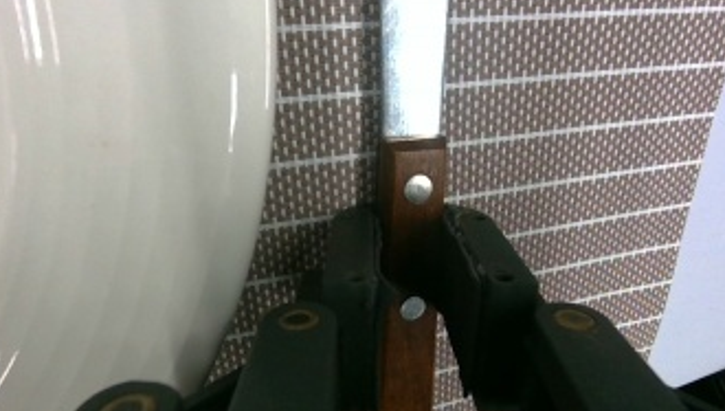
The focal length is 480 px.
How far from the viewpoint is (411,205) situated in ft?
0.276

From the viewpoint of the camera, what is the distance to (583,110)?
11.3cm

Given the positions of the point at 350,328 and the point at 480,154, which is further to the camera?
the point at 480,154

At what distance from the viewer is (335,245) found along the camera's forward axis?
3.09 inches

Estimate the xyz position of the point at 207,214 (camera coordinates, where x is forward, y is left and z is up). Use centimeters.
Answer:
(6.0, 2.0, -0.1)

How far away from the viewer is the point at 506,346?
2.89 inches

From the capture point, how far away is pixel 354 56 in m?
0.092

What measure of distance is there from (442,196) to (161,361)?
5.2cm

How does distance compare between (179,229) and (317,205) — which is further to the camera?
(317,205)

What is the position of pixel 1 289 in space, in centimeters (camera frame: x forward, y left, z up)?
(6.3, 4.8, -1.1)

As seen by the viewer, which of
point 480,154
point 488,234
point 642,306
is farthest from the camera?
point 642,306

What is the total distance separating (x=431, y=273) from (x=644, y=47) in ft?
0.250

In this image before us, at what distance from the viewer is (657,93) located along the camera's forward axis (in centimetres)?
11.8

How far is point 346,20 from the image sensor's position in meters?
0.090

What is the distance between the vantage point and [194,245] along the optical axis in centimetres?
6.1

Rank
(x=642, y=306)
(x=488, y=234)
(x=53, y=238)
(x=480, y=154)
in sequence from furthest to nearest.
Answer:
(x=642, y=306), (x=480, y=154), (x=488, y=234), (x=53, y=238)

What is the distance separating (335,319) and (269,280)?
0.127 ft

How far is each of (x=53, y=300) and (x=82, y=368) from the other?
10 mm

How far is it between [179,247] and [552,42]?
8.8 centimetres

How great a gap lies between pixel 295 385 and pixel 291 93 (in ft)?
0.185

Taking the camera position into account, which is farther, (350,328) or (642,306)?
(642,306)

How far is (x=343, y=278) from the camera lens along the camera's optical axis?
70 mm

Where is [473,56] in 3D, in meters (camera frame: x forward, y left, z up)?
(0.100, -0.023, 0.031)
